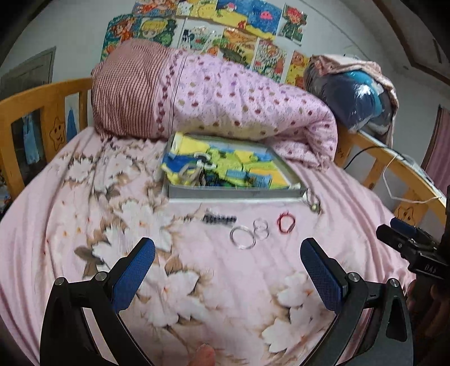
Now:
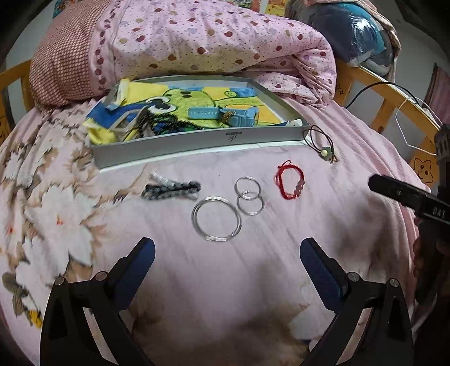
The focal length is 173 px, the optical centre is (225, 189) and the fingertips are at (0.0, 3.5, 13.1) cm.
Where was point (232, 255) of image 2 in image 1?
[250, 256]
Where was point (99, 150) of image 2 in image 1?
[174, 189]
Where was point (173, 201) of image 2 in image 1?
[220, 225]
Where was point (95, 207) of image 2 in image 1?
[171, 221]
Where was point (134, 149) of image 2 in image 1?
[196, 193]
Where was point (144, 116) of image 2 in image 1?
[201, 172]
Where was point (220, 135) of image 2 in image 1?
[246, 192]
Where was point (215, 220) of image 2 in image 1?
[242, 238]
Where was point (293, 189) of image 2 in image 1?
[287, 228]
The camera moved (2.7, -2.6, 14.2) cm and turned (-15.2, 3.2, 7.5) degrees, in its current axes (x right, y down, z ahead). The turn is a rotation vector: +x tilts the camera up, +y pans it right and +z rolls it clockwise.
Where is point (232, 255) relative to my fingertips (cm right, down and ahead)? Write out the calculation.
Same point in image 1: (250, 256)
Lens distortion: small
Corrected for the turn = (250, 256) rotated by (15.2, -3.2, -7.5) degrees = (244, 204)
Parallax in y = 204 - 255 = -51 px
Pixels from centre = 204 - 189 = 15 px
Depth = (focal length * move down - pixels from centre * move ahead) / parallax = (173 * (-2.6) - 15 * 14.2) / (-51) = (-449.8 - 213) / (-51) = -662.8 / (-51) = 13.0 cm
Right of the camera ≈ 0.5 cm
Down from the camera ≈ 5.2 cm
Offset = (right, down, depth) - fingertips = (0.5, 5.2, 13.0) - (0.0, 3.5, 13.1) = (0.5, 1.7, -0.1) cm
Would the fingertips close on that exact spot? maybe
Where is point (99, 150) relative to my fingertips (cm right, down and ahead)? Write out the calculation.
Same point in image 1: (174, 189)
Lens distortion: too large to triangulate
Depth ≈ 15.4 cm
Right of the camera ≈ -14.3 cm
Down from the camera ≈ -4.4 cm
Offset = (right, down, depth) - fingertips = (-14.3, -4.4, 15.4) - (0.0, 3.5, 13.1) = (-14.3, -7.9, 2.3) cm
Would the fingertips close on that exact spot? no
